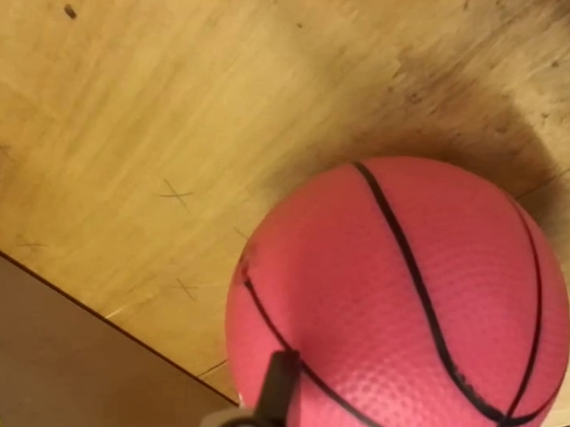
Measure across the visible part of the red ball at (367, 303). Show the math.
Physical size ~ 10.7 cm
Edge pixels: (244, 248), (558, 388)
Size in the image = sqrt((558 - 244)**2 + (388 - 248)**2) = 344 px
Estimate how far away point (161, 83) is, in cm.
23.1
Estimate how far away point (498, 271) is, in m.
0.170
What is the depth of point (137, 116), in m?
0.245
